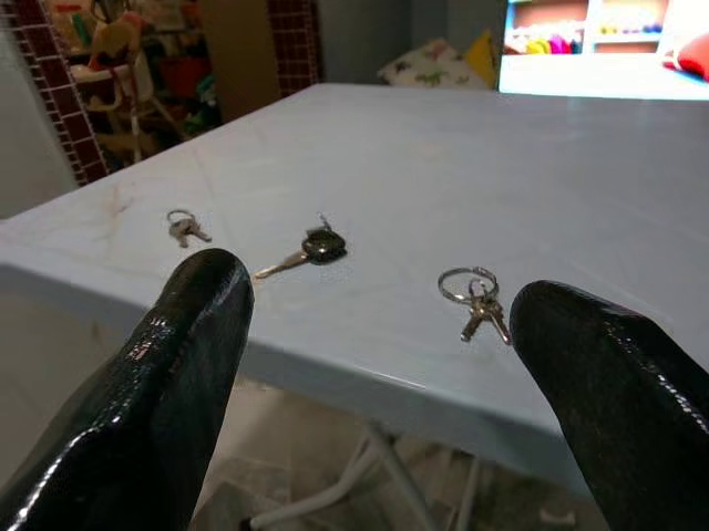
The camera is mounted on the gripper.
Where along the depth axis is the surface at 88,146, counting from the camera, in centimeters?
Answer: 93 cm
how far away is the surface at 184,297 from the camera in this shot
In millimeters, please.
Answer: 79 mm
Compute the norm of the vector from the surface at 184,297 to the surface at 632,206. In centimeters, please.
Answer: 46 cm
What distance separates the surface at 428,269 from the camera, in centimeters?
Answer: 36 cm
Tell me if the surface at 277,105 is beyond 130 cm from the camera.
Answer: no
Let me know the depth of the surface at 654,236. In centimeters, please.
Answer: 38 cm
